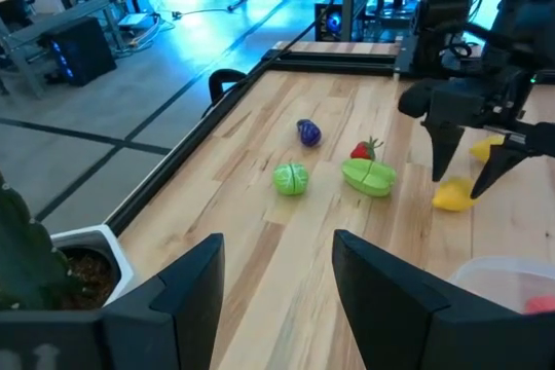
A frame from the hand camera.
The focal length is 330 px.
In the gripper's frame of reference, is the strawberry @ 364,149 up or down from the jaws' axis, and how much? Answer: 6.3 cm down.
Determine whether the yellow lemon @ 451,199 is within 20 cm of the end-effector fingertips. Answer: No.
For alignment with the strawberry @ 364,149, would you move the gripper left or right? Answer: Right.
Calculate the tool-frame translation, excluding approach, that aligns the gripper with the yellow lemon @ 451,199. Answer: 24.6 cm to the right, 9.9 cm down.
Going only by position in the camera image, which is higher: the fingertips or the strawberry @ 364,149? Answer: The strawberry @ 364,149.
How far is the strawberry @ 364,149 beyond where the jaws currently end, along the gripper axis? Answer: Around 40.7 cm.
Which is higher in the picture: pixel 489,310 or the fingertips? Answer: The fingertips.
